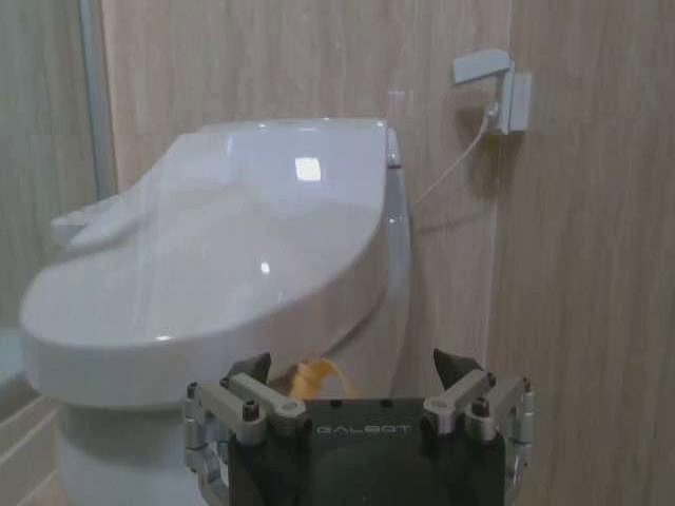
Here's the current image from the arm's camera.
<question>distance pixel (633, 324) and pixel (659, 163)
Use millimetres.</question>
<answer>135</answer>
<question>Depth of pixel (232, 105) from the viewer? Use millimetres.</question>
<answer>890</answer>
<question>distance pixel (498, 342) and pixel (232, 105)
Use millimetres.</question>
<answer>796</answer>
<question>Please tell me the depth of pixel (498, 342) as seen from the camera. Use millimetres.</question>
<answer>782</answer>
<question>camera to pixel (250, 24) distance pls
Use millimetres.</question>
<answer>857</answer>
